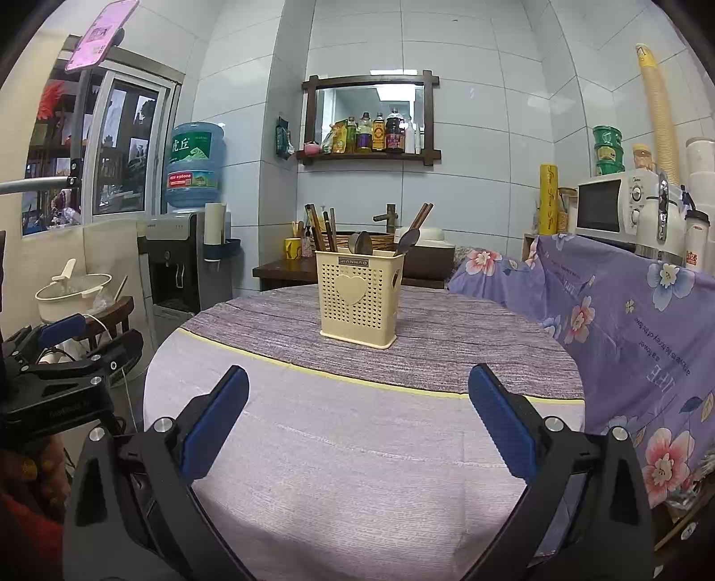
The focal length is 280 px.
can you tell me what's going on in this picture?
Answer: it's a wide view of a tiled room with a cloth-covered table holding a cream container of utensils, with a water dispenser, a mirror with a shelf of bottles and a flowery purple cloth around it, and gripper jaws in the foreground.
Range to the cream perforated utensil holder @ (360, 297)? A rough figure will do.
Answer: 0.44 m
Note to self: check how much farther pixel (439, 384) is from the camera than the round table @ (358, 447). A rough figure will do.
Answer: 0.11 m
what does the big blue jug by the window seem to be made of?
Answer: it seems to be made of clear blue plastic.
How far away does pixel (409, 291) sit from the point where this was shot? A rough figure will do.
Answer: 0.80 m
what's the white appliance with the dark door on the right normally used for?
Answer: it looks like a microwave, which is normally used for heating up food.
